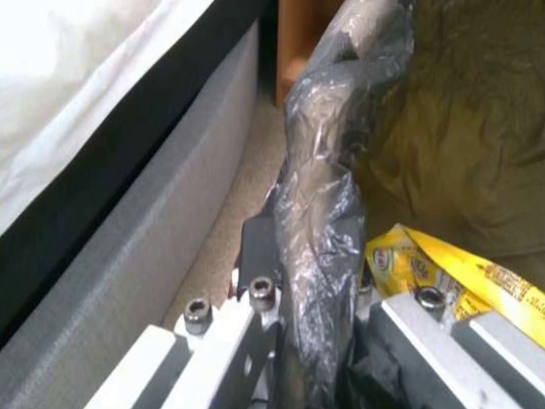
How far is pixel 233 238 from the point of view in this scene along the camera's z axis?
26.41 inches

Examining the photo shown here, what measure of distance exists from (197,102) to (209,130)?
0.045 m

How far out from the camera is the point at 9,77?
0.715ft

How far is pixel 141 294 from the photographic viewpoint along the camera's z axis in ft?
1.565

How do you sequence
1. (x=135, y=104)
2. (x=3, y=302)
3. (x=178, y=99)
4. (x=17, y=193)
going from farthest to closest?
(x=178, y=99) > (x=135, y=104) > (x=3, y=302) > (x=17, y=193)

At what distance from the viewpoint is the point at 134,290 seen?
0.457 m

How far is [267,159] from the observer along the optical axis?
0.782 meters

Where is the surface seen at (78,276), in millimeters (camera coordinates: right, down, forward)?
(-233, 65, 394)

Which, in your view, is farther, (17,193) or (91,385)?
(91,385)

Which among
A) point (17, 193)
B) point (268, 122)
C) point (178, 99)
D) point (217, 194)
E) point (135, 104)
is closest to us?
point (17, 193)

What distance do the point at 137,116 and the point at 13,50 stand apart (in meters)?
0.213

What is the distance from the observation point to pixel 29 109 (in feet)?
0.795

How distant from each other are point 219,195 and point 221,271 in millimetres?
117

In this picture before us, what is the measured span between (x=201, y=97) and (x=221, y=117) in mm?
43

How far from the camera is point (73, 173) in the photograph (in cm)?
35.8

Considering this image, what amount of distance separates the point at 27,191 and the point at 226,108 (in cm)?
37.4

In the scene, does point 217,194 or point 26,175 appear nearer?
point 26,175

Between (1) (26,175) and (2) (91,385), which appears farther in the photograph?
(2) (91,385)

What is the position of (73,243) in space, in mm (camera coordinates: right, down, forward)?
(-241, 36, 397)

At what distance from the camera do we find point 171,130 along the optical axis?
0.527 m

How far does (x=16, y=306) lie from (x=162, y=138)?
24.8 cm

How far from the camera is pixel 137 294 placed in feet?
1.535

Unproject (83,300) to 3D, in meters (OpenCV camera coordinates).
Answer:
(-0.220, 0.085, 0.383)
